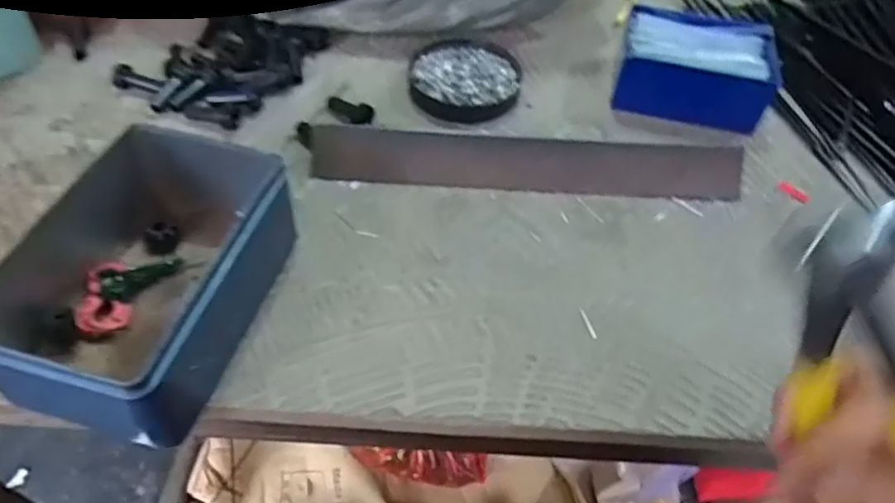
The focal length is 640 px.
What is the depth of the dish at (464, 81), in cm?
48.5
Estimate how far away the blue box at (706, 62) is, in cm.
48.5
